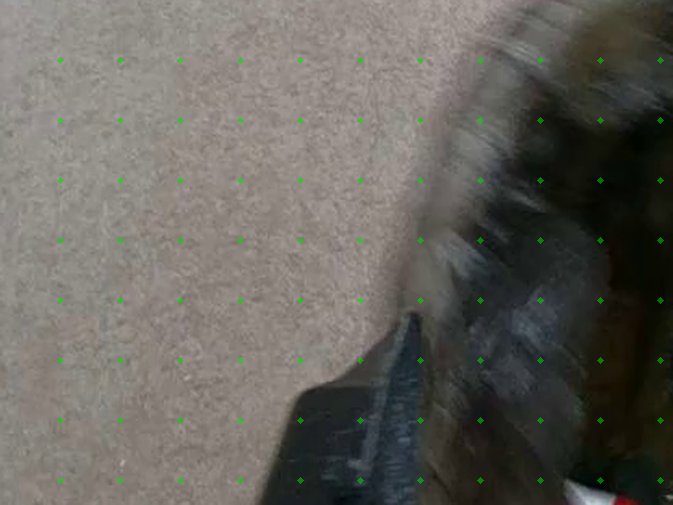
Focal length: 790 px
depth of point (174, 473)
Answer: Approx. 46.4 cm
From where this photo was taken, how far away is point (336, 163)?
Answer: Approx. 55.6 cm
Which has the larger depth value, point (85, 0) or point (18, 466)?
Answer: Point (85, 0)
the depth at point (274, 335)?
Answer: Approx. 50.1 cm
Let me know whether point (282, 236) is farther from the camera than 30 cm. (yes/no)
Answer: Yes
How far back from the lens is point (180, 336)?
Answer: Approx. 50.0 cm
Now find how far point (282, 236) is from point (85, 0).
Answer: Approx. 20.9 cm
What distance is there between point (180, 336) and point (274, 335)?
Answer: Approx. 5.5 cm
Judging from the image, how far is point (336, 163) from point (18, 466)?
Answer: Approx. 23.7 cm
